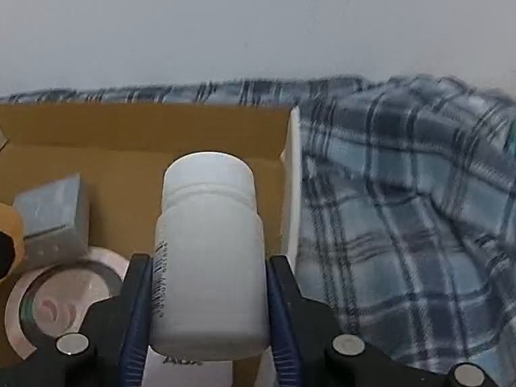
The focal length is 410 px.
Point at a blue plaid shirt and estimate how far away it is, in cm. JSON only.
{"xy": [446, 250], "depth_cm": 19.4}
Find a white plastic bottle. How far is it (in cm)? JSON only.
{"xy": [210, 310], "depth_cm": 9.5}
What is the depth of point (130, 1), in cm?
32.8
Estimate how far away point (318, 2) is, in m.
0.30
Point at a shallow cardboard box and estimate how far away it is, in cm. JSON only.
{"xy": [9, 149], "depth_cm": 31.2}
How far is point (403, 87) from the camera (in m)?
0.26
